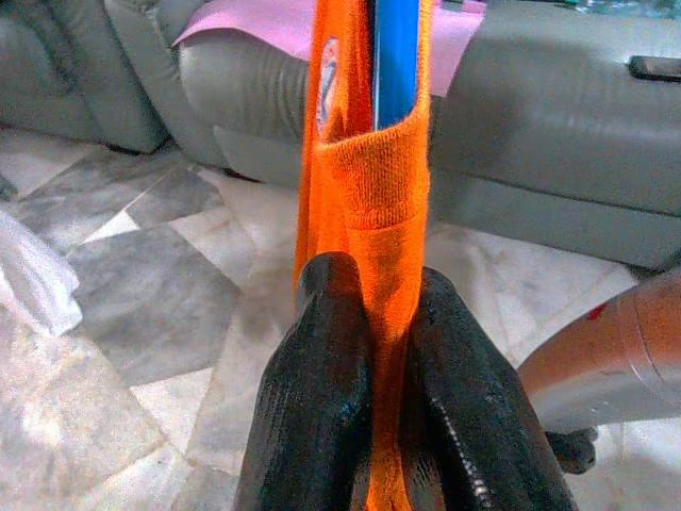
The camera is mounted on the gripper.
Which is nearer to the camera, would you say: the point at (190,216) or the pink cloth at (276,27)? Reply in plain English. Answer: Depth-wise, of the point at (190,216) and the pink cloth at (276,27), the nearer is the pink cloth at (276,27).
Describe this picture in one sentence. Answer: Two black gripper fingers are around a strip of orange fabric with a blue object beside it, above a patterned stone-like floor with a grey-green sofa behind.
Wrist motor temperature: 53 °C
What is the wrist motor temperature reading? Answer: 53 °C
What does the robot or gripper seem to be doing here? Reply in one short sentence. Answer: It seems to be handling an orange piece of fabric held between its black fingers.
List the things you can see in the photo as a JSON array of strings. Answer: ["black gripper fingers", "orange fabric", "blue object", "grey-green sofa", "pink sheet-like item", "dark object on the sofa", "white item at the left edge", "rounded orange and grey object", "patterned floor"]
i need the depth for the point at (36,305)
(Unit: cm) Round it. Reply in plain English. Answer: The distance from the camera to the point at (36,305) is 87 cm.
